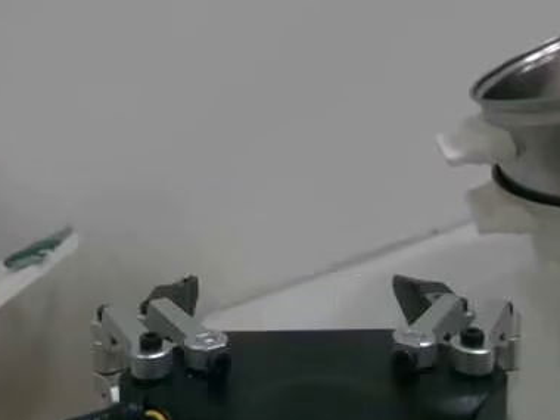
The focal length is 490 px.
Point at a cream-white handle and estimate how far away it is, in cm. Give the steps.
Position in the image: (478, 145)
Opposite edges: (438, 142), (512, 138)
Size in pixels = √((512 − 438)² + (142 − 138)²) = 74 px
Actual size ≈ 5.6 cm
Depth = focal length × actual size / size in pixels = 490 × 5.6 / 74 = 37.1 cm
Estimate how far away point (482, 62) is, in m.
0.64
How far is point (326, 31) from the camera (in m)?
0.66
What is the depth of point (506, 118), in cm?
33.3
